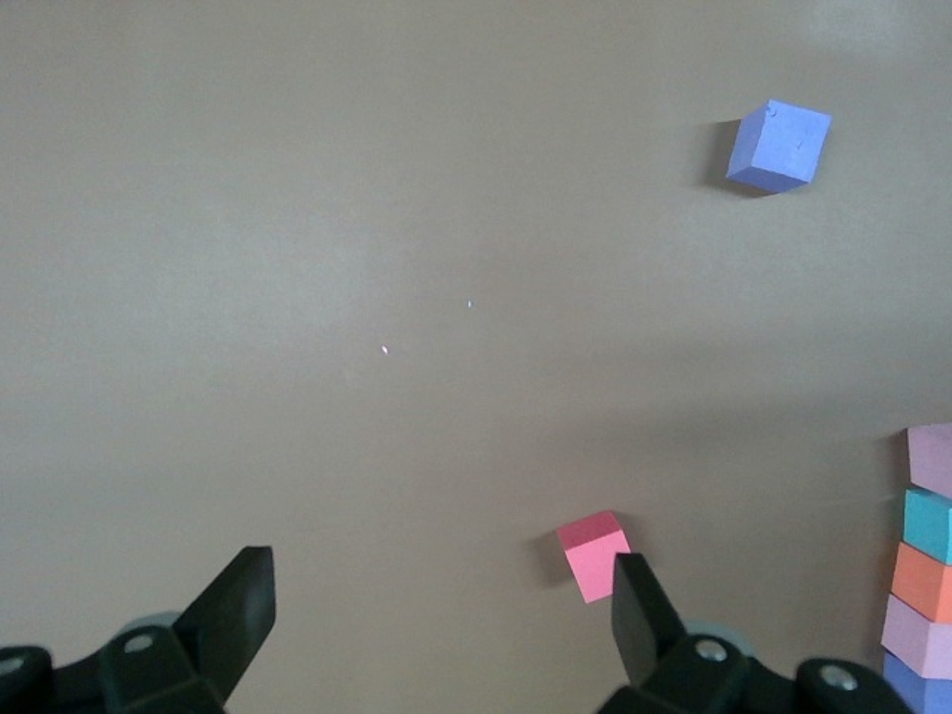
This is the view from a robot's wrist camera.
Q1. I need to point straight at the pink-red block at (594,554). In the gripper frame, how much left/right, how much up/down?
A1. right by 12.1 centimetres, then down by 16.0 centimetres

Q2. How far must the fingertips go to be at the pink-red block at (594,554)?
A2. 43.7 centimetres

